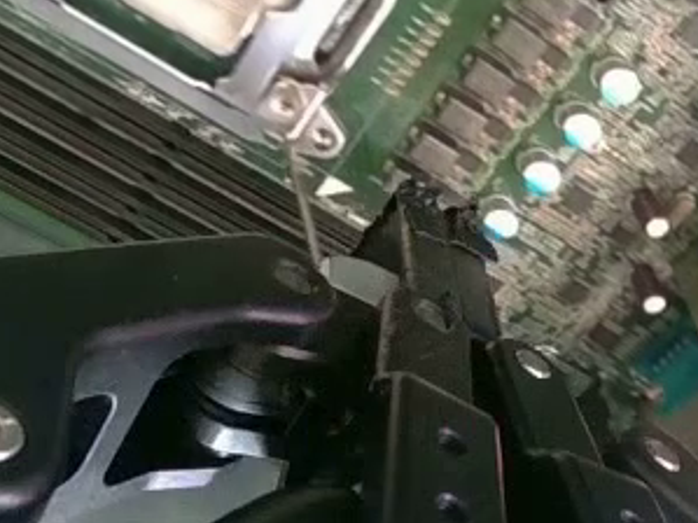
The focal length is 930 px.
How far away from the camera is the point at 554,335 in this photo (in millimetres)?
243

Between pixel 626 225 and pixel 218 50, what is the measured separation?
104 millimetres

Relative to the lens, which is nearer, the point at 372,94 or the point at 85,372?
the point at 85,372

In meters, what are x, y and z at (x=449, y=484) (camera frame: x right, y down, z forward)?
(0.009, 0.020, 0.084)

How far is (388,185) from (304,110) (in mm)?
26

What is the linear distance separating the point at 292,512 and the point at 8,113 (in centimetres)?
16.4

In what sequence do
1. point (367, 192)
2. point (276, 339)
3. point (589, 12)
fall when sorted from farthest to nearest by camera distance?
point (367, 192)
point (589, 12)
point (276, 339)

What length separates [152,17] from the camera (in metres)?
0.195

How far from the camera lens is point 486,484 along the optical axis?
0.285 feet

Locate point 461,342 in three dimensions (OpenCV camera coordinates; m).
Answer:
(0.014, 0.010, 0.119)

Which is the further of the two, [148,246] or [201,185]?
[201,185]

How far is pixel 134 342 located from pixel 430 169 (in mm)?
132

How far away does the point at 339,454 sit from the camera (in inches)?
3.92

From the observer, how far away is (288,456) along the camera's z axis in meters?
0.111

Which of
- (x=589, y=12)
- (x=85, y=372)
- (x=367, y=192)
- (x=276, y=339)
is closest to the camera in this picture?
(x=85, y=372)

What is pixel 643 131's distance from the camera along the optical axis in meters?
0.211

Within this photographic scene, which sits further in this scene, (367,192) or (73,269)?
(367,192)

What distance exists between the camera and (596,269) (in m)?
0.231

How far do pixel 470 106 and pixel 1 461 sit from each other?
155 millimetres

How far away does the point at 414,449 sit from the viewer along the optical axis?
0.283 ft

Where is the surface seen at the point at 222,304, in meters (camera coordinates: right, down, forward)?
(-0.013, 0.005, 0.099)

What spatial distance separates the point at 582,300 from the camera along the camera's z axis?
23.6cm

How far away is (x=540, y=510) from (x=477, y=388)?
24 mm
